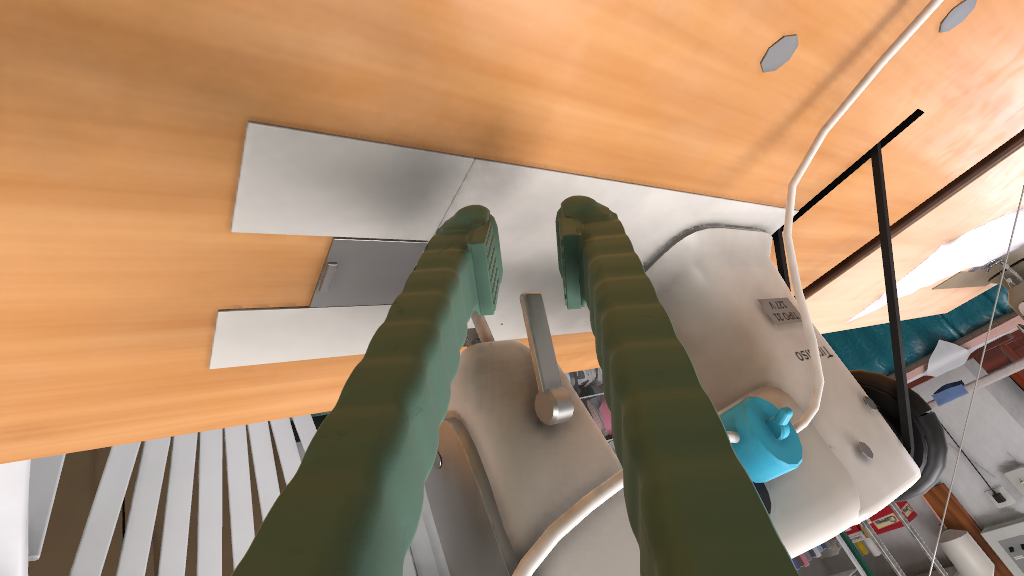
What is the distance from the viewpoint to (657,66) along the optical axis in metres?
0.24

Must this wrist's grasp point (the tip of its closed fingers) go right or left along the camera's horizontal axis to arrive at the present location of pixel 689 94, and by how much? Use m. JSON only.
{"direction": "right", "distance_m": 0.086}

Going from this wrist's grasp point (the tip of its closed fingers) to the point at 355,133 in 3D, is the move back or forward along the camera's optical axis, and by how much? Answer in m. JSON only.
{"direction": "back", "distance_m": 0.026}

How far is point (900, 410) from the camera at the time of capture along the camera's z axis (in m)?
0.39

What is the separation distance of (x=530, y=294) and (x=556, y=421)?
5.8cm

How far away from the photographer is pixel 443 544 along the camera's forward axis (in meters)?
0.23

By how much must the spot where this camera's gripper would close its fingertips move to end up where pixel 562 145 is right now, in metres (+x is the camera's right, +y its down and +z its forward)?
(0.018, -0.055, 0.028)

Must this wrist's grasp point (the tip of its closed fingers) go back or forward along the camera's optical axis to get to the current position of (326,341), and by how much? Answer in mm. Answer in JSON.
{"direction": "forward", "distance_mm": 89}

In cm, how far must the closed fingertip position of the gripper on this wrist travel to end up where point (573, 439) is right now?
9.2

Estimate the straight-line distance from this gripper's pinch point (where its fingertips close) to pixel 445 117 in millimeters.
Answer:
68

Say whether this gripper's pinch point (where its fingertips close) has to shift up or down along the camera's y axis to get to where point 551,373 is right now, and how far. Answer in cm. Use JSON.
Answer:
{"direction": "down", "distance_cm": 5.7}

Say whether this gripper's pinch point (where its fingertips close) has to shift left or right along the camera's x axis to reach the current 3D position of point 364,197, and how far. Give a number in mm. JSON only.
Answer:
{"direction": "left", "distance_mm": 76}

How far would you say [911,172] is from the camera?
1.570 feet

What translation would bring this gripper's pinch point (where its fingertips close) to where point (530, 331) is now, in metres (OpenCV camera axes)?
(0.001, 0.039, -0.003)

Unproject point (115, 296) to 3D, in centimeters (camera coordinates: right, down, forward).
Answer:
(-17.9, 0.4, 22.8)

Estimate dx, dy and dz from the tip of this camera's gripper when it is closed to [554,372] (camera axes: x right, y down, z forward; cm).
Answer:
(1.2, 5.7, -0.4)

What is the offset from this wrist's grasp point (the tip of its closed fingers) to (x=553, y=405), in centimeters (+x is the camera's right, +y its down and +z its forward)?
(1.0, 7.0, -1.5)

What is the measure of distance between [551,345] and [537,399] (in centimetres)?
2.5

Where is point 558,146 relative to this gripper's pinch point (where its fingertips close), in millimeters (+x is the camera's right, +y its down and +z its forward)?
(16, -54, 27)
